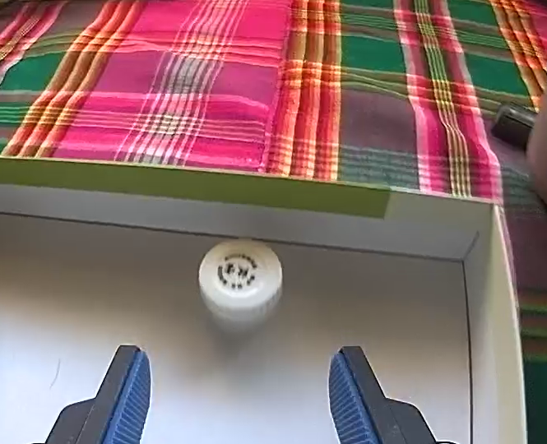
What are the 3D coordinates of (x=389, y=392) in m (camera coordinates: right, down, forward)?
(0.038, 0.055, 0.155)

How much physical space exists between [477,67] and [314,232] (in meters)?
0.17

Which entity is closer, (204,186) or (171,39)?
(204,186)

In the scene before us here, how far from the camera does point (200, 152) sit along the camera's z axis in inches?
8.71

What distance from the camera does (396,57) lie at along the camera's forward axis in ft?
0.90

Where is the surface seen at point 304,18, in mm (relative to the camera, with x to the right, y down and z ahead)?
(21, -127, 298)

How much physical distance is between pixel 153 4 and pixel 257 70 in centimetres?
10.6

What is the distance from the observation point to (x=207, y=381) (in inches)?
6.16

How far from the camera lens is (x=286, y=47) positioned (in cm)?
27.6

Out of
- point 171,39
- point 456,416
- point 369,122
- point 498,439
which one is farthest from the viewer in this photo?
point 171,39

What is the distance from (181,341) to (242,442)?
4.0 cm

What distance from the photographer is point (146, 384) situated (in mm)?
112

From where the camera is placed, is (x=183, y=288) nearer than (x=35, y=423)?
No

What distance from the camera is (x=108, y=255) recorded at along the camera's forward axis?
18.4 centimetres

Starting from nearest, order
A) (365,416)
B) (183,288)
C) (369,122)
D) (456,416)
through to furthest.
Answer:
(365,416) < (456,416) < (183,288) < (369,122)

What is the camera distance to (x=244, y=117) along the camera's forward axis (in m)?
0.24

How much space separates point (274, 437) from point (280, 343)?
3.2 cm

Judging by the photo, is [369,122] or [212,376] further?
[369,122]

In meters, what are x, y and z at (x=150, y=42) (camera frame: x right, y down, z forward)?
(-0.070, -0.106, 0.278)

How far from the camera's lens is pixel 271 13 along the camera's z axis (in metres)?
0.30

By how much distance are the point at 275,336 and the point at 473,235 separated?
3.07 inches

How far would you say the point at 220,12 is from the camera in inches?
11.85

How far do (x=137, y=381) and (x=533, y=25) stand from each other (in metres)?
0.35
